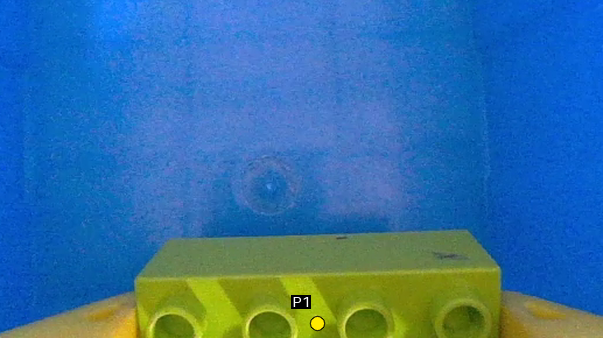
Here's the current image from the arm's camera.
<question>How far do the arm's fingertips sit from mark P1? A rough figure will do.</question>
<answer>Right now, mark P1 is 1 centimetre from the gripper tips.</answer>
